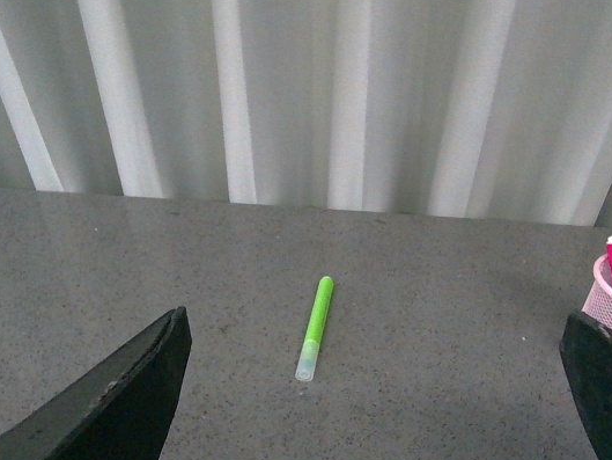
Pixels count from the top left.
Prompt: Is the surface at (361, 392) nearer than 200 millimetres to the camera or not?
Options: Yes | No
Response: No

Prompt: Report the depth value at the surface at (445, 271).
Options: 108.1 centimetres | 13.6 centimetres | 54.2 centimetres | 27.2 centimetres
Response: 54.2 centimetres

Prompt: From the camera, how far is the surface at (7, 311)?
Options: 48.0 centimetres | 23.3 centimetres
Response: 48.0 centimetres

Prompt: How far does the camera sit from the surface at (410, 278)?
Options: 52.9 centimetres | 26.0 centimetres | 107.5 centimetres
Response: 52.9 centimetres

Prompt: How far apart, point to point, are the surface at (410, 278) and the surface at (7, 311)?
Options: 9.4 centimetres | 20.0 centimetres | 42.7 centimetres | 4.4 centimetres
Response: 42.7 centimetres

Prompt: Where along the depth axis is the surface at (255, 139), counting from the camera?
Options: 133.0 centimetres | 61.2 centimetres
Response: 61.2 centimetres

